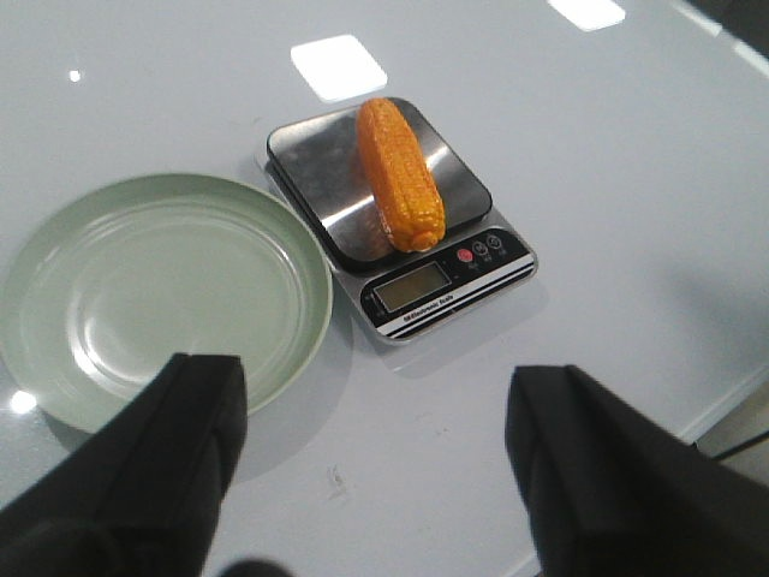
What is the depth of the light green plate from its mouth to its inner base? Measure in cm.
2.1cm
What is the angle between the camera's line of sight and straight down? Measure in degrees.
35°
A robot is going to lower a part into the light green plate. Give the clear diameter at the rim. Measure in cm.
18.5cm
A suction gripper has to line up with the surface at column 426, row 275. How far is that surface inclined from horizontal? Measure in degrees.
4°
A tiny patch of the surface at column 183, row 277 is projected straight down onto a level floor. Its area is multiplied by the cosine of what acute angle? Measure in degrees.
1°
